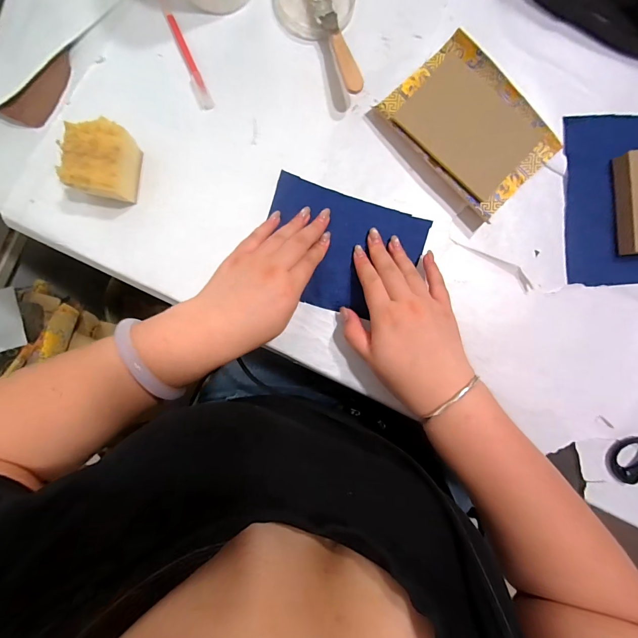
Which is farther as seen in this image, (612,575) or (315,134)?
(315,134)

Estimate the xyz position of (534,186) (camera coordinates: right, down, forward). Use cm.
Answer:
(23.7, -14.6, 36.9)

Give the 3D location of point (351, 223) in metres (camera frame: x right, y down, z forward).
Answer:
(0.036, -0.106, 0.371)

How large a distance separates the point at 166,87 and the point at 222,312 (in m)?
0.265

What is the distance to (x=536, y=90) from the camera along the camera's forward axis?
36.8 centimetres

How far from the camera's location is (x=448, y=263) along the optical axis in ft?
1.233

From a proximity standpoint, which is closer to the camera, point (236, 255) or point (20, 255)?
point (236, 255)

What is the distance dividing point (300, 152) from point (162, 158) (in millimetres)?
150

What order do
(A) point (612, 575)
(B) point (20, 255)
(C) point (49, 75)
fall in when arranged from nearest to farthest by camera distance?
(A) point (612, 575) → (C) point (49, 75) → (B) point (20, 255)

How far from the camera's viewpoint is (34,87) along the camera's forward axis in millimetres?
358

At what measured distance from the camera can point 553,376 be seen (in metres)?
0.377

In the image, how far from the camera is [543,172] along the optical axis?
369 mm

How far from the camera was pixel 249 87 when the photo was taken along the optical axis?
36.9 centimetres

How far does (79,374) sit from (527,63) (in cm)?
54.4

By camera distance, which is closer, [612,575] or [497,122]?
[612,575]

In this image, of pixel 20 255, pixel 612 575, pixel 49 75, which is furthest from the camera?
pixel 20 255

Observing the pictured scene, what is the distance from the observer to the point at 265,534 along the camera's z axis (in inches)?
7.44

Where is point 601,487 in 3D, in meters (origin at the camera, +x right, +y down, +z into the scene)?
(0.320, 0.190, 0.380)

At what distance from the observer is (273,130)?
0.370m

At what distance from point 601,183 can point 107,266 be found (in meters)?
0.552

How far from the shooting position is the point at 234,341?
29.9 cm

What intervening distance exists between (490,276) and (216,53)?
0.387 metres

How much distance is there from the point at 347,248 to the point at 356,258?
1.7 centimetres
